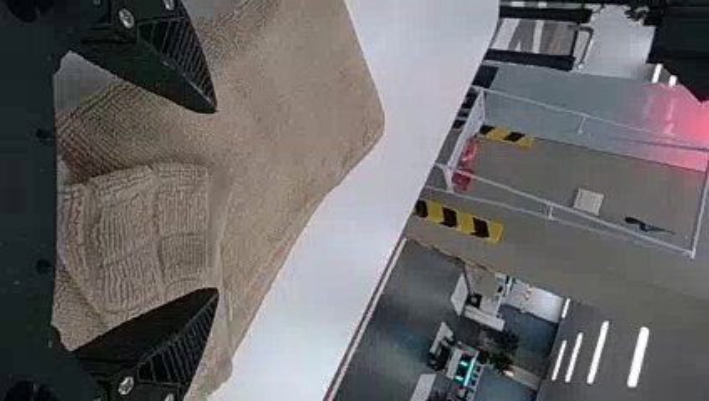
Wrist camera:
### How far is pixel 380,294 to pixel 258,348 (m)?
2.923

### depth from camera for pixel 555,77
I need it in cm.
232.6

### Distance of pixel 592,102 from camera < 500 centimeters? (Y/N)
Y

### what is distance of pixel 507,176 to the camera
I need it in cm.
215.3

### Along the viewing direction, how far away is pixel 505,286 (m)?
8.520

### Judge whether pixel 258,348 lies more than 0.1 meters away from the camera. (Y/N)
Y

